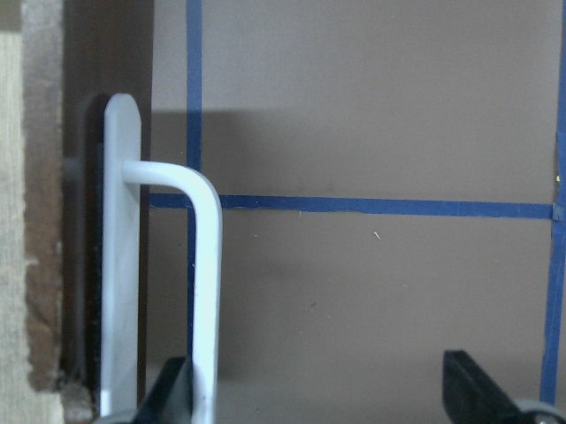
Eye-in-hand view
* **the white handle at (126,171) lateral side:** left
